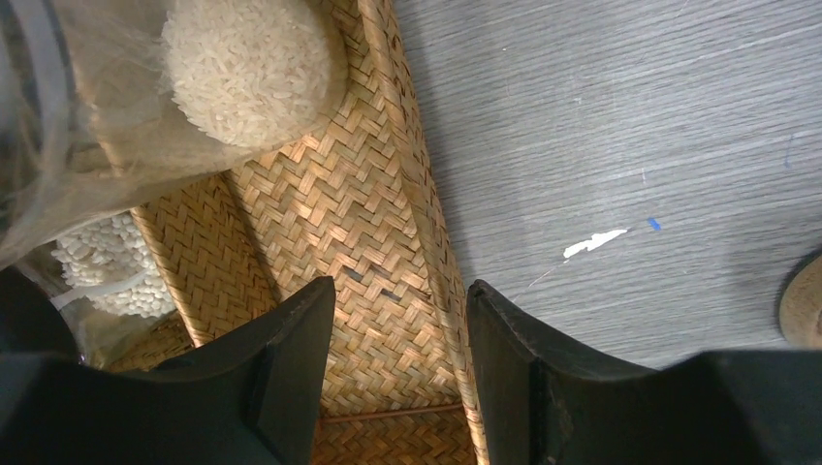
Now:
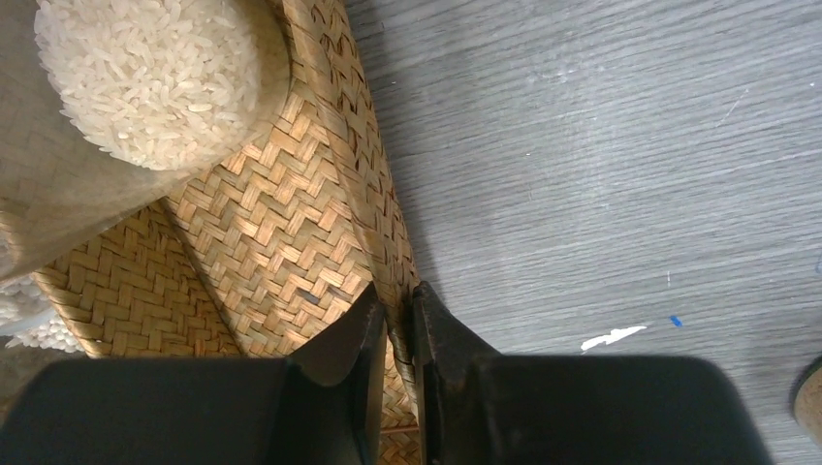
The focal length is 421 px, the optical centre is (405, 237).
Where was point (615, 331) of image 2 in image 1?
[595, 236]
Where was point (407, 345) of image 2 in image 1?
moved
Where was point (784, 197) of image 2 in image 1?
[747, 87]
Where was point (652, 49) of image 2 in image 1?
out of view
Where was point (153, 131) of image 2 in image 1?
moved
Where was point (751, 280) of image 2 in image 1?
[724, 177]
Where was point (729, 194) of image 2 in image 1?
[694, 85]
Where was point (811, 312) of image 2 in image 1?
[786, 211]
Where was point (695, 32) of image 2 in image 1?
out of view
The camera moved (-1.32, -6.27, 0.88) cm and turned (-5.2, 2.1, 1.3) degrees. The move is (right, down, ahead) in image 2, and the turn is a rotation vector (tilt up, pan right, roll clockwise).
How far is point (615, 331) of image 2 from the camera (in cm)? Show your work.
In image 1: (595, 236)
Lens distortion: small
With the camera's turn undone = (595, 236) rotated by (5.2, -2.1, -1.3) degrees = (577, 194)
Shift in y = 194 - 331 = -137 px
Pixels from centre = 194 - 237 = -43 px
Depth = (focal length * move down - pixels from centre * move ahead) / shift = (421 * (-6.27) - (-43) * 0.88) / (-137) = (-2639.67 - (-37.84)) / (-137) = -2601.83 / (-137) = 19.0 cm
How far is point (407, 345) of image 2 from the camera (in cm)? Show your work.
In image 1: it moved, so can't triangulate
Depth by eye ~ 13.5 cm
